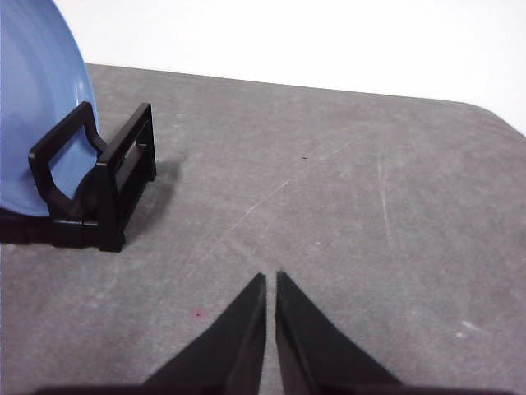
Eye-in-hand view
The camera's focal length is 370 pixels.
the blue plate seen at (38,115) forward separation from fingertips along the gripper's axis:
224 mm
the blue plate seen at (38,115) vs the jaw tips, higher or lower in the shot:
Higher
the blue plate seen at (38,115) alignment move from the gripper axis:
Left by 202 mm, up by 20 mm
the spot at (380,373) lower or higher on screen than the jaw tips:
Lower
